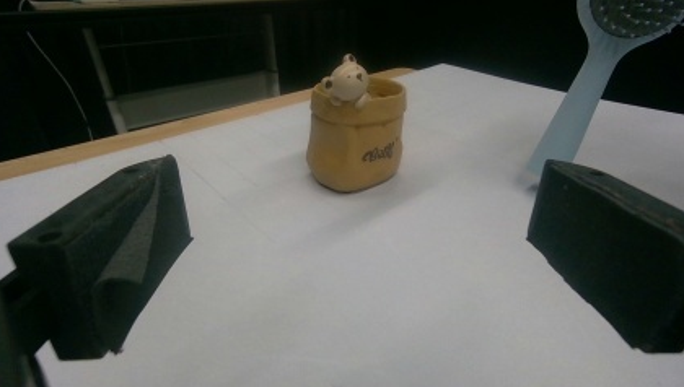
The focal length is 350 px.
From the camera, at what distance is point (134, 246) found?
2.70 inches

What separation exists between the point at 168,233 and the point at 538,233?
9.0 cm

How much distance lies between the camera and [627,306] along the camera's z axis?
2.70 inches

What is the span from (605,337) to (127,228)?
289mm

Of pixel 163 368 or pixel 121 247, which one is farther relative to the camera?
pixel 163 368

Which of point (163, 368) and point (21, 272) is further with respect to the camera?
point (163, 368)

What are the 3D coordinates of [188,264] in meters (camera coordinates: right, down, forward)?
(-0.129, 0.060, 0.295)

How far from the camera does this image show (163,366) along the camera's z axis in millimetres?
208

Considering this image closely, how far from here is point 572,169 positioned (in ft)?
0.27

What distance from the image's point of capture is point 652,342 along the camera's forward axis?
0.06 m

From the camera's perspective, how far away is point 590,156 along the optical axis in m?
0.47

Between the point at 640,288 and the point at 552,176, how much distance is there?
2.9cm

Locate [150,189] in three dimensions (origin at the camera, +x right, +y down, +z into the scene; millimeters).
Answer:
(-42, -1, 76)

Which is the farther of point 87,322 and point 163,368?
point 163,368

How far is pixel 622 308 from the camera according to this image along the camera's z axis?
69 mm

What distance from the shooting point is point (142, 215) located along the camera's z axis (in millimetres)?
73

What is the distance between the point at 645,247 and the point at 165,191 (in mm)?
99
